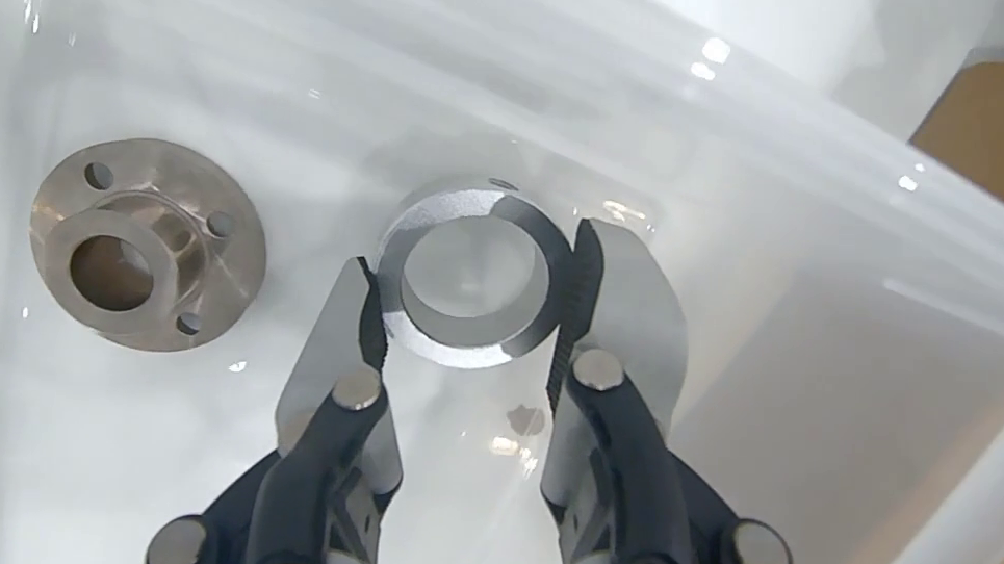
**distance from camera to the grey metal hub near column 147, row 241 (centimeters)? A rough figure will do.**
about 12 centimeters

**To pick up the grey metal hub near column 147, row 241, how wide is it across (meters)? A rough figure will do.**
about 0.06 meters

